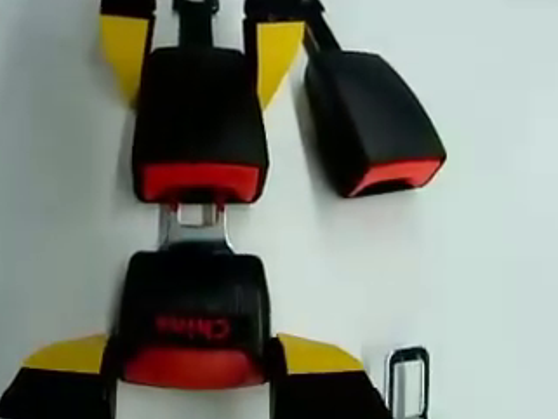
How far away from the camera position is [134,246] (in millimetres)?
143

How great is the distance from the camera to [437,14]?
271 mm

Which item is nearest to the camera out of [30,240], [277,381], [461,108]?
[277,381]

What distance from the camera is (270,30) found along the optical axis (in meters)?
0.14

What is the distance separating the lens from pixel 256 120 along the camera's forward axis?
0.14 metres

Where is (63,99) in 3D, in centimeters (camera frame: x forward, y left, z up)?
(15.9, 10.9, 5.5)

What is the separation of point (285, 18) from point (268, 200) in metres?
0.08

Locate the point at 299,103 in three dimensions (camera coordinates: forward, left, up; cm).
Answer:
(19.1, -1.2, 5.5)

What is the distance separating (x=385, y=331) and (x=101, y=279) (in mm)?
124

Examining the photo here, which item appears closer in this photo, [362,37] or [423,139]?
[423,139]

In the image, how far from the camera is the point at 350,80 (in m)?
0.17

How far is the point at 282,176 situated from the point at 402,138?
0.06m

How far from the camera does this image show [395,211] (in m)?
0.18

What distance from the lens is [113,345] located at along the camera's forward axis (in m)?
0.10

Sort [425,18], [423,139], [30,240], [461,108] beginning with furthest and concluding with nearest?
[425,18] → [461,108] → [423,139] → [30,240]

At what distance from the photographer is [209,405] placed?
0.13m

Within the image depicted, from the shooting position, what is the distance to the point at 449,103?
0.736 ft

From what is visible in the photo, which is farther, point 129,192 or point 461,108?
point 461,108

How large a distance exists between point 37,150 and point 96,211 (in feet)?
0.15

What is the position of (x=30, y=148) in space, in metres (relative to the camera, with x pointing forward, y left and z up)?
(0.145, 0.117, 0.027)

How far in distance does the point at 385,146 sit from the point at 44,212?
151 millimetres

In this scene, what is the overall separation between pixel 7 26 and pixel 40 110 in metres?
0.09

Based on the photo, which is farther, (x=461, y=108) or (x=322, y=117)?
(x=461, y=108)
